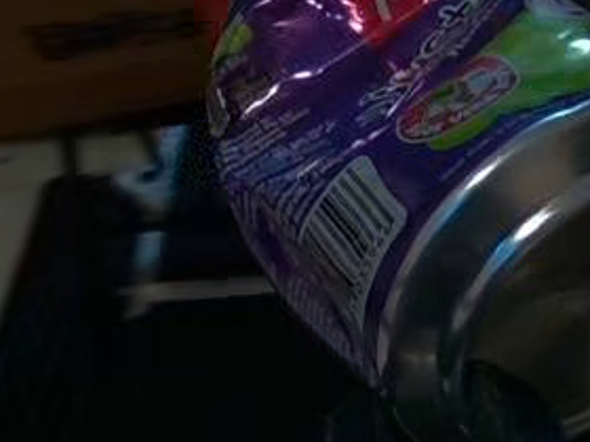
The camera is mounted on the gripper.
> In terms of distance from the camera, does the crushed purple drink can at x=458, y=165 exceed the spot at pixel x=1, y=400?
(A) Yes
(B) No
B
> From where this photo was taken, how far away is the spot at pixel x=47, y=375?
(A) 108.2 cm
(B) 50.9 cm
A
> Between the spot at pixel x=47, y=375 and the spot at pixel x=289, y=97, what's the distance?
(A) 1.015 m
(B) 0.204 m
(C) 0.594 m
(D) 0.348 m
A
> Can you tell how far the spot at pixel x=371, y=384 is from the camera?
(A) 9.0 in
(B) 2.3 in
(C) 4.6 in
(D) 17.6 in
C
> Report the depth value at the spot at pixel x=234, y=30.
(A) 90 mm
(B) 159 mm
B
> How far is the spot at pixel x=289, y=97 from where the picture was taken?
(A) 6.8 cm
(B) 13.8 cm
B
